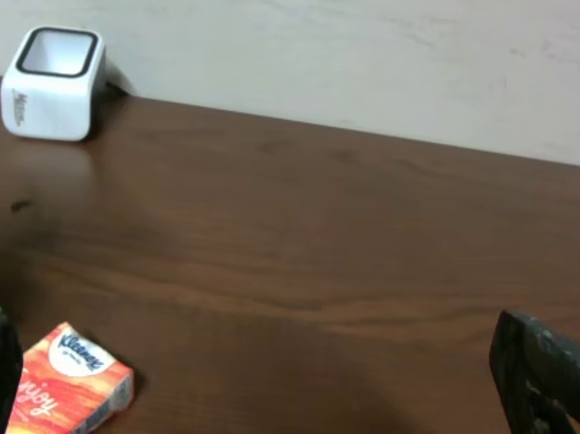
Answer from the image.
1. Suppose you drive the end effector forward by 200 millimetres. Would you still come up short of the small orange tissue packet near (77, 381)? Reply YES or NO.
NO
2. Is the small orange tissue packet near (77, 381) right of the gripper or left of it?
Left
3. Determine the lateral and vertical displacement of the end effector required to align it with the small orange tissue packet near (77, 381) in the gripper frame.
83 millimetres left, 109 millimetres down
